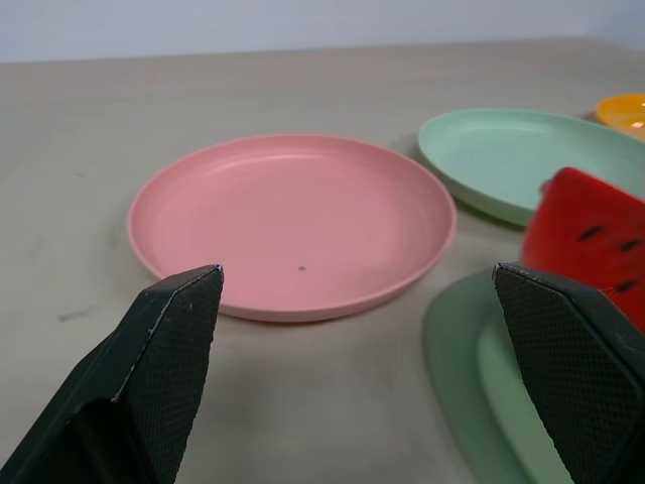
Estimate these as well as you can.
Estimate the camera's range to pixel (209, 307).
Around 9.3 cm.

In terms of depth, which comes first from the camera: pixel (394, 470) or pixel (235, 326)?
Pixel (394, 470).

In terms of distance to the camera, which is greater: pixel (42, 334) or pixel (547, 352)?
Pixel (42, 334).

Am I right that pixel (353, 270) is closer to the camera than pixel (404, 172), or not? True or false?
True.

